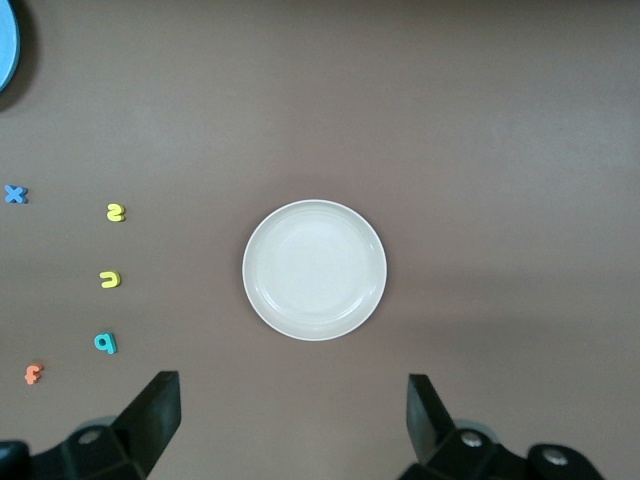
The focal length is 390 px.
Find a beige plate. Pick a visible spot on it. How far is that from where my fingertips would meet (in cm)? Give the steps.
Where the fingertips would meet: pixel (297, 382), depth ≈ 16.4 cm
Beige plate: pixel (315, 271), depth ≈ 55.1 cm
Forward = object depth - fingertip depth = 55.1 - 16.4 = 38.7 cm
Right of the fingertips ≈ 0.1 cm
Down from the fingertips ≈ -1.7 cm
Total distance = sqrt(forward^2 + right^2 + down^2) = sqrt(38.7^2 + 0.1^2 + (-1.7)^2) = 38.7 cm
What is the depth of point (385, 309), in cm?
56.2
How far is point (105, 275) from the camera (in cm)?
55.5
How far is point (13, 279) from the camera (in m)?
0.565
